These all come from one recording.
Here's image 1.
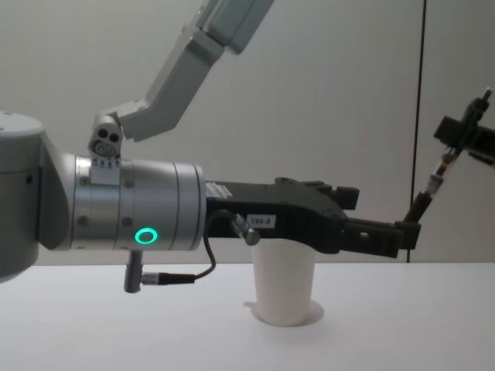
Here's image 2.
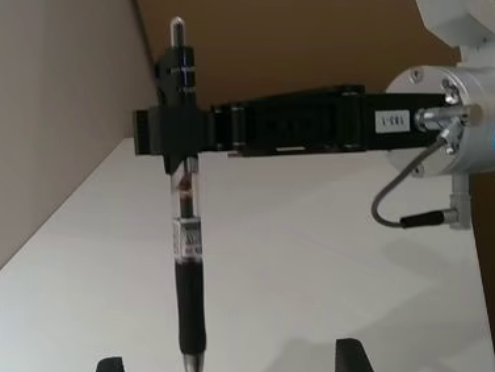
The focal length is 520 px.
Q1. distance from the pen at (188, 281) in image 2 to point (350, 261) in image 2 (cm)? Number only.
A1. 33.7

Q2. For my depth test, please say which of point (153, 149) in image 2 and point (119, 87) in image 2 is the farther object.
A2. point (119, 87) in image 2

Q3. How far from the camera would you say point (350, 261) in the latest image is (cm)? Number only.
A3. 51.9

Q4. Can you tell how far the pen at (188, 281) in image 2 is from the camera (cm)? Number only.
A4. 20.9

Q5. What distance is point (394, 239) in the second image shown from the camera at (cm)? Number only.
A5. 54.1

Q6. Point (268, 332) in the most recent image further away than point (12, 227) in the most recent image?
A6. no

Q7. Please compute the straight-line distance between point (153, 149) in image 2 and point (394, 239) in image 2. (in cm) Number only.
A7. 38.8

